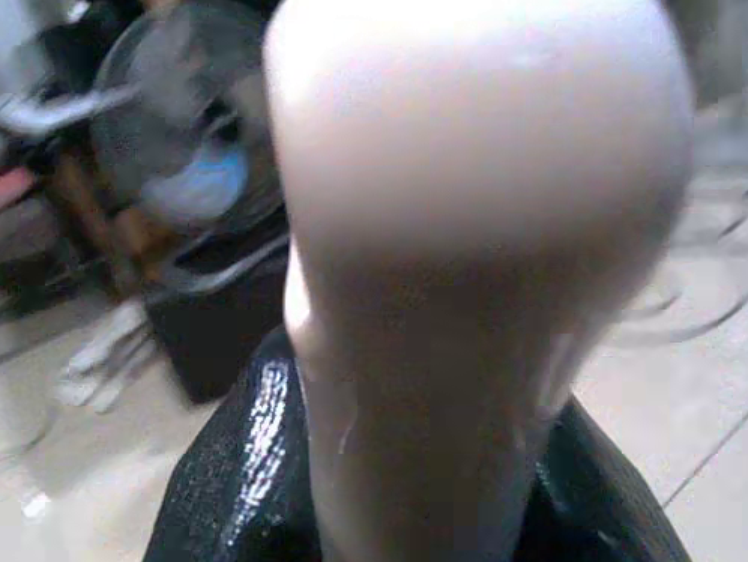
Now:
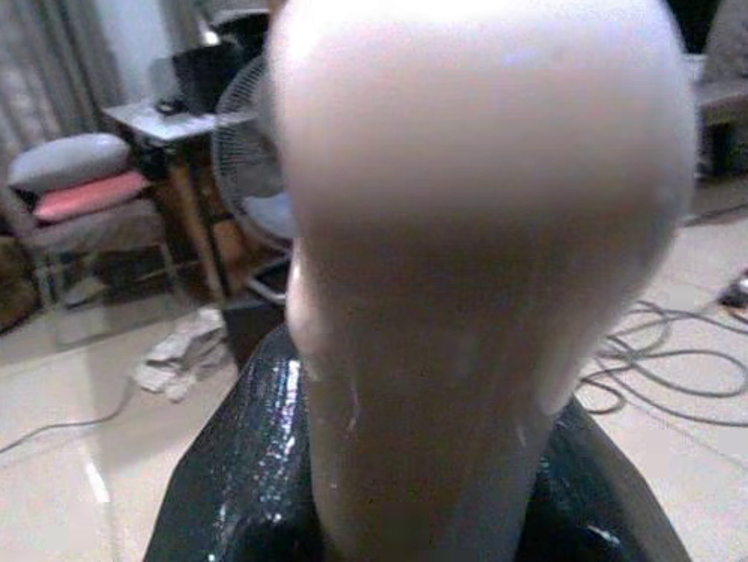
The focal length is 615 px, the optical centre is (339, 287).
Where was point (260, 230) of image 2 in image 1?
[166, 214]
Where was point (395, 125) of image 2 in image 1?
moved
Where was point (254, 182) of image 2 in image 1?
[155, 163]
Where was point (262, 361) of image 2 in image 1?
on the gripper
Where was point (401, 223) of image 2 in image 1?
moved
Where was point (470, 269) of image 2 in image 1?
on the gripper
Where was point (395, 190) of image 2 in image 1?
moved
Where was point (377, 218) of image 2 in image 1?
moved
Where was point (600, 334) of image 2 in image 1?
on the gripper
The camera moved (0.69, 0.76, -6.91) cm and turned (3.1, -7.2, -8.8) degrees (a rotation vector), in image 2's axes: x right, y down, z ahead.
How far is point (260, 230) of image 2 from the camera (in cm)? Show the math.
In image 1: (166, 214)
Lens distortion: small
Without the rotation = (166, 214) rotated by (-3.1, 7.2, 8.8) degrees = (258, 230)
Disparity in x = 258 - 260 = -2 px, too small to triangulate
Estimated depth ~ 122.5 cm
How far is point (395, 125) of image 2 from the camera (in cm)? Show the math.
In image 1: it moved, so can't triangulate
Estimated depth ~ 5.2 cm
